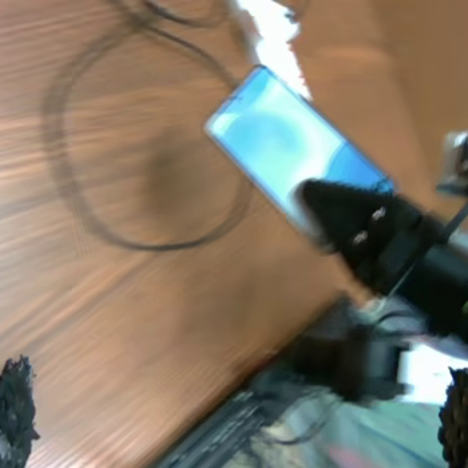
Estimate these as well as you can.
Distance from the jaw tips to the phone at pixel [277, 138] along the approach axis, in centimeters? Approximately 28.8 centimeters.
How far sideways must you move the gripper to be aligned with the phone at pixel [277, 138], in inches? Maybe 1.1 inches to the right.
